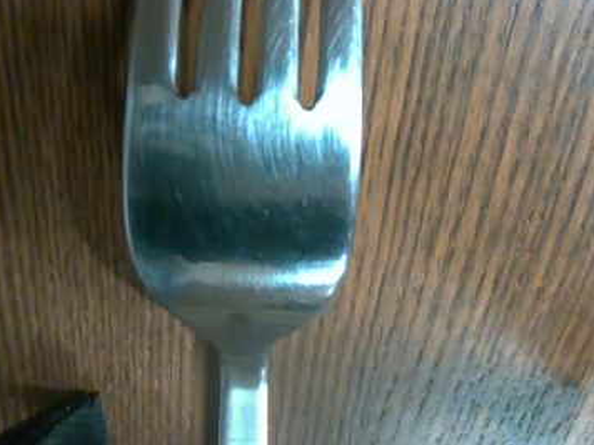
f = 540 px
measured depth of point (533, 234): 3.2 inches
point (384, 377) camera range: 3.7 inches
point (256, 297) depth from viewpoint: 2.7 inches
farther item, point (145, 284) vs point (292, 374): Point (292, 374)
lens-to-point (419, 297) distance: 3.4 inches
dist point (256, 297) to point (533, 234): 1.7 inches
point (531, 174) depth value: 3.0 inches
